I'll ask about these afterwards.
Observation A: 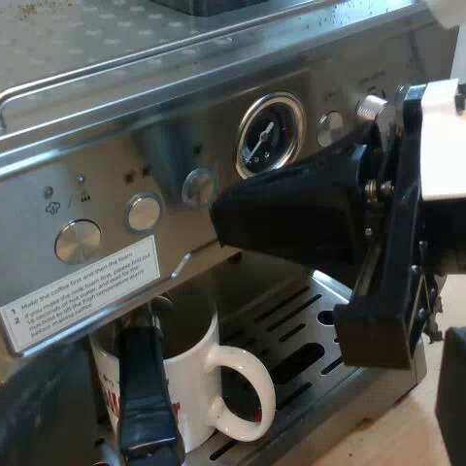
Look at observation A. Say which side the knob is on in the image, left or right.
Left.
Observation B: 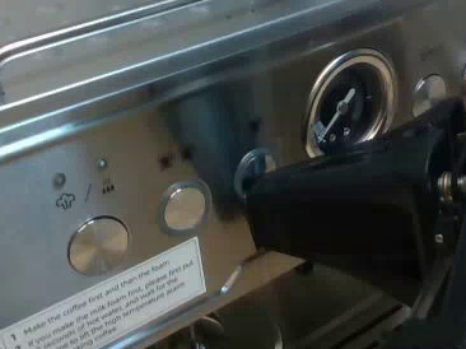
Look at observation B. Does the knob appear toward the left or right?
Left.
